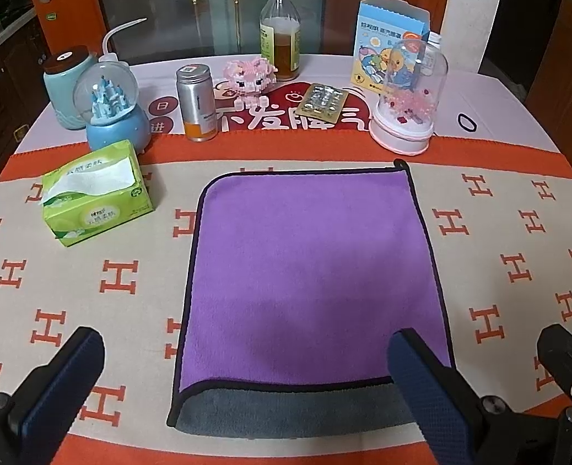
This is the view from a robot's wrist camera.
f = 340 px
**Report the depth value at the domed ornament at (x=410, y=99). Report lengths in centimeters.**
44.7 cm

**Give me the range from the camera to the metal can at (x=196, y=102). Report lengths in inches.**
17.5 in

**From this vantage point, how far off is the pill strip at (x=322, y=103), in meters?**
0.564 m

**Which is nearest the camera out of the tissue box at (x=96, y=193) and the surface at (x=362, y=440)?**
the surface at (x=362, y=440)

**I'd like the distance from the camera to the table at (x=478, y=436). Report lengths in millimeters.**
64 mm

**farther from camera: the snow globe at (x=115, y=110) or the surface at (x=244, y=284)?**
the snow globe at (x=115, y=110)

